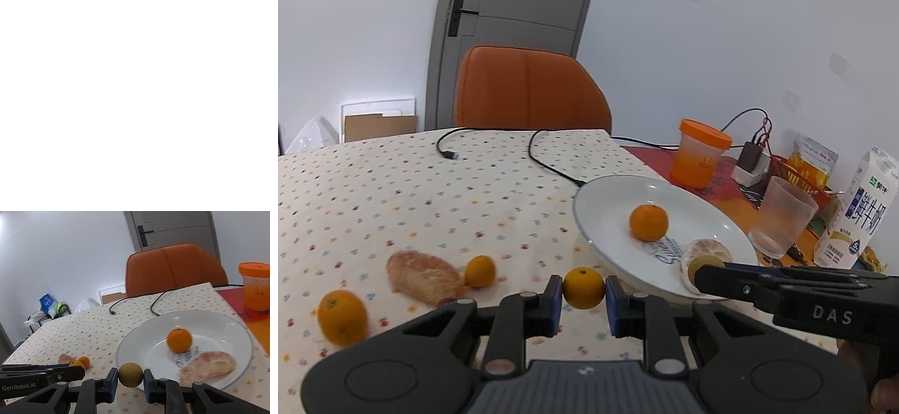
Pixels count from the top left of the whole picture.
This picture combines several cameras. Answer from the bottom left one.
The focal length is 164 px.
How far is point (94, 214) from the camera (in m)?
1.38
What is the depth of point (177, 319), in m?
0.31
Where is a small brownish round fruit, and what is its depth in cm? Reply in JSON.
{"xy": [130, 375], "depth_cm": 13.0}
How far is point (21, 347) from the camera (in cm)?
50.0
